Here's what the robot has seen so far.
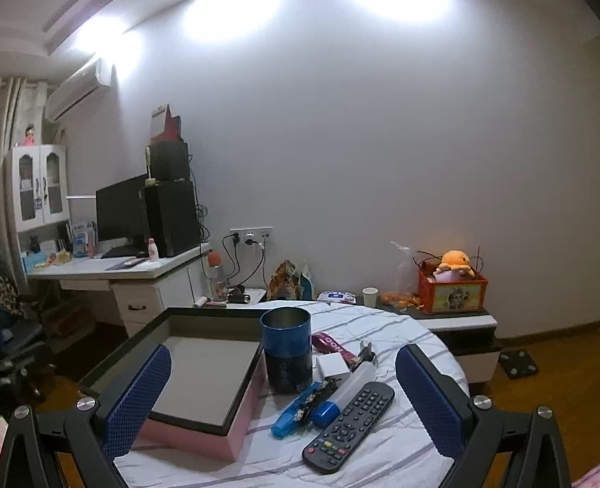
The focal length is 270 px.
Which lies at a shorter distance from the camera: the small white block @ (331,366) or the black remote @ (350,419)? The black remote is closer to the camera.
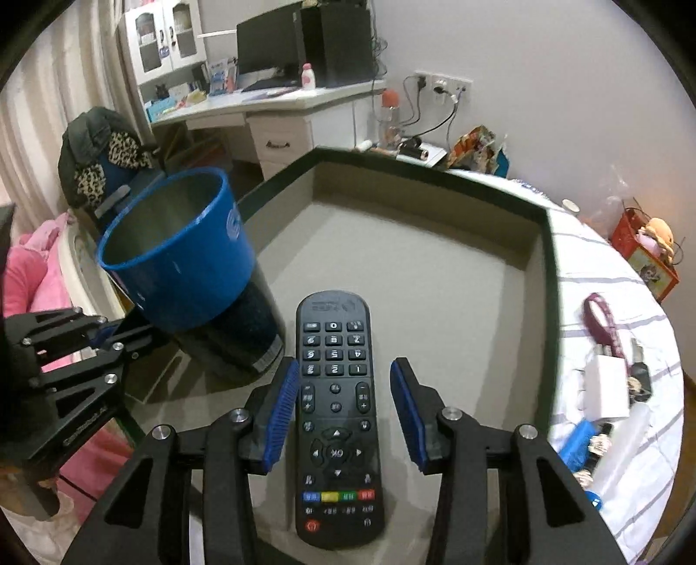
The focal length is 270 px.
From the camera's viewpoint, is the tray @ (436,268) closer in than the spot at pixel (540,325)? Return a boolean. False
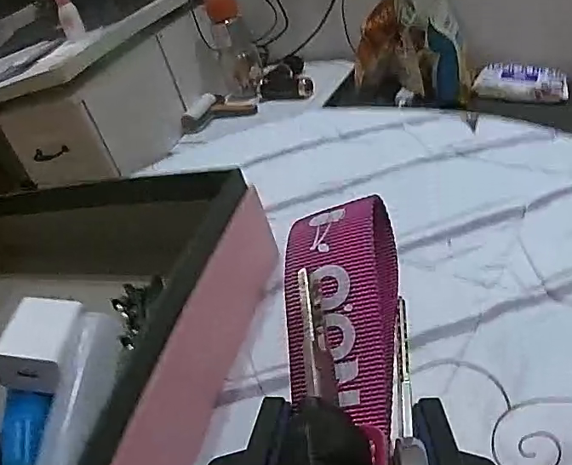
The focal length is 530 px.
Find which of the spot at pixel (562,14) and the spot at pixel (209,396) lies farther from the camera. The spot at pixel (562,14) is the farther one.
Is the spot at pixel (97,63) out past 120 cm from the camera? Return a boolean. False
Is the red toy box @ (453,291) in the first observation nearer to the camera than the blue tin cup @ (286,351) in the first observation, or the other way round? The blue tin cup is the nearer one.
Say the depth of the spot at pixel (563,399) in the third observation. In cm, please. The depth is 17.2 cm.
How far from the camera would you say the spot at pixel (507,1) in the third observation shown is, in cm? Around 92.8 cm.
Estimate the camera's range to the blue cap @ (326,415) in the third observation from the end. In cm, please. I'd estimate 26.2 cm.
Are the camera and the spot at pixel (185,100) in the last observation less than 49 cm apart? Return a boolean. False
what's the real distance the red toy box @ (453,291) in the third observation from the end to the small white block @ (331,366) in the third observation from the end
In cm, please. Around 97.7 cm.
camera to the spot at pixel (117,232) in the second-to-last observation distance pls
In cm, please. It's 8.9 cm away.
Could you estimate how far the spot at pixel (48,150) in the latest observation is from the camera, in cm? Close to 101.5 cm.
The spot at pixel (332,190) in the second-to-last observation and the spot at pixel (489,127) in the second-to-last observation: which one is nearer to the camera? The spot at pixel (332,190) in the second-to-last observation is closer.
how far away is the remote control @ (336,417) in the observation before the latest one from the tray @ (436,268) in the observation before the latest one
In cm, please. Around 13.8 cm, point to point.
